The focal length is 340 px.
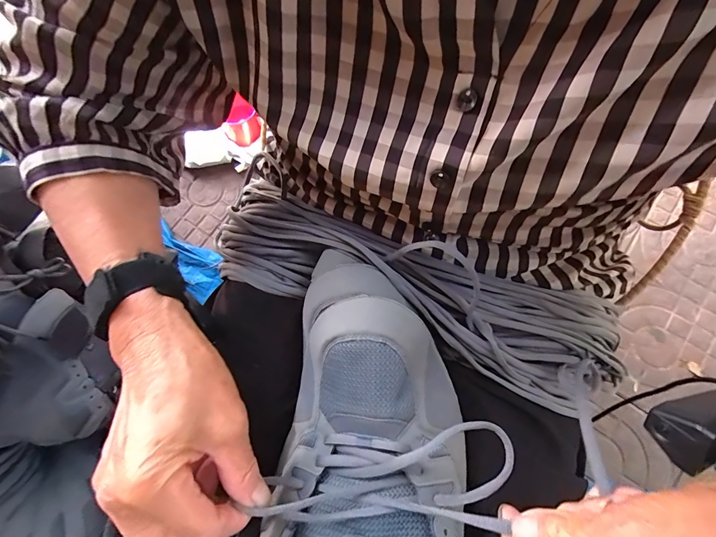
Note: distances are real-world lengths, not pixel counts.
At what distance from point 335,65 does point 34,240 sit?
1.745 feet

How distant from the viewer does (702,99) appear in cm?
14.1

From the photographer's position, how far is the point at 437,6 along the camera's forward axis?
0.16 m

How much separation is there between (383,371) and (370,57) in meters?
0.19

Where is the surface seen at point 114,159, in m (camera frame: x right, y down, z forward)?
(-0.167, -0.075, 0.235)

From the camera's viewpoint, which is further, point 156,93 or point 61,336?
point 61,336

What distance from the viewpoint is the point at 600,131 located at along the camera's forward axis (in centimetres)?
16.5

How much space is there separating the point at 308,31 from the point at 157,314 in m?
0.18

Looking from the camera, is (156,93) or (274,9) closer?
(274,9)

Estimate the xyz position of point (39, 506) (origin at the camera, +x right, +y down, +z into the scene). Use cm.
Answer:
(-44.3, 33.2, 47.7)

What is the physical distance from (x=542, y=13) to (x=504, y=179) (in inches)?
3.01

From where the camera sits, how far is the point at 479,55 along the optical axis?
170mm

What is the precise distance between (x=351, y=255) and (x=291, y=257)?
0.198ft

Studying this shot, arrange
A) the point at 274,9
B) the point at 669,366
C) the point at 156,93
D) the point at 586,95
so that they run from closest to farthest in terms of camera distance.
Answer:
the point at 586,95 < the point at 274,9 < the point at 156,93 < the point at 669,366

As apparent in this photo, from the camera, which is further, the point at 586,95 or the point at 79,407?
the point at 79,407

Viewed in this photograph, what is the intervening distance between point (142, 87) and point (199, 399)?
21.2 centimetres

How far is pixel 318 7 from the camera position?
7.37 inches

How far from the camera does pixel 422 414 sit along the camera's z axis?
236 millimetres

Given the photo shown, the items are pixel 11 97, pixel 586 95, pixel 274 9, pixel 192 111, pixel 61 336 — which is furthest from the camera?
pixel 61 336

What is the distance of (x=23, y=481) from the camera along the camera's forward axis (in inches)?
19.39

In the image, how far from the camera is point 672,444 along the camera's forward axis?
0.19 meters

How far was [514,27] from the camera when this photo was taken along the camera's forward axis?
0.534 feet

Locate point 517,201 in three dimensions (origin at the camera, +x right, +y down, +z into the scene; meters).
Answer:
(0.092, -0.039, 0.198)
